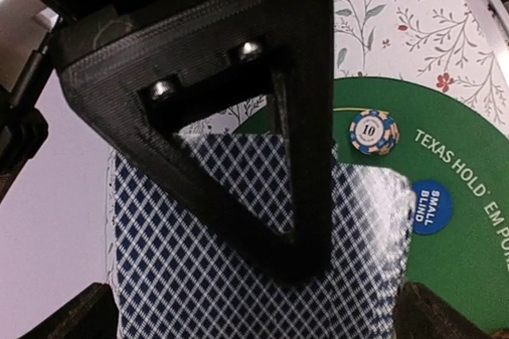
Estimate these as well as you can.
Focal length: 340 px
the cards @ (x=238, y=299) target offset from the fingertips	0.5 cm left, 0.7 cm up, 0.2 cm back.
